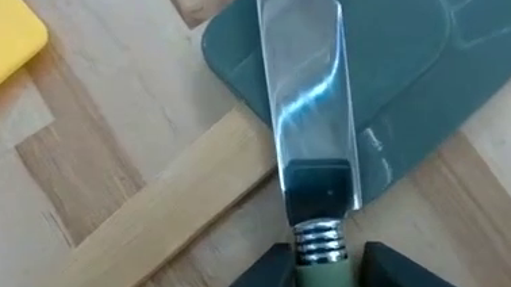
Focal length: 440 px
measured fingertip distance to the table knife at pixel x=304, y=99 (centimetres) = 4.3
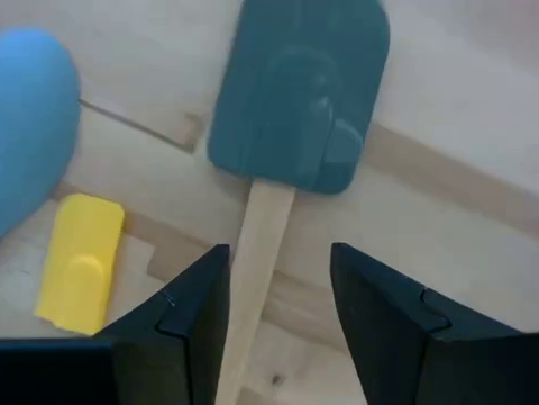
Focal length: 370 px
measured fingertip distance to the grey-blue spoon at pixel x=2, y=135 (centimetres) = 13.2
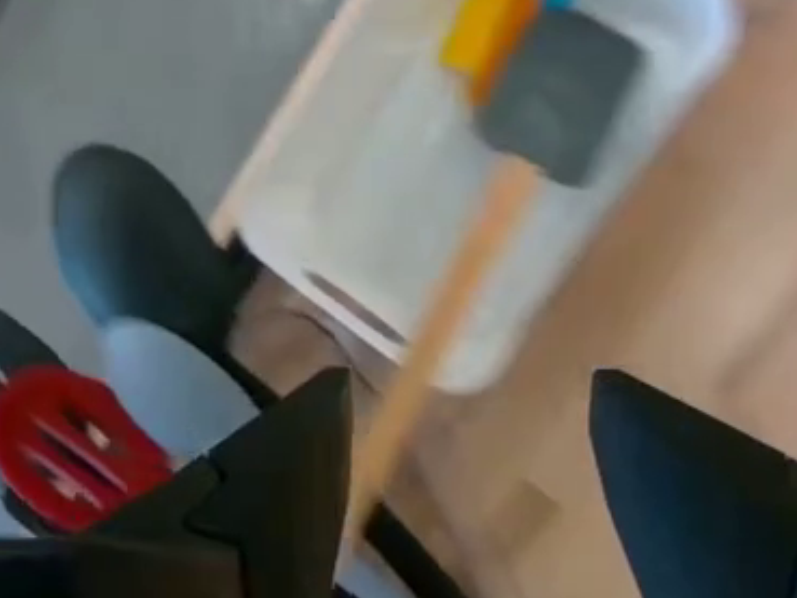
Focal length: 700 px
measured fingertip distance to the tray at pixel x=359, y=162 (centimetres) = 28.4
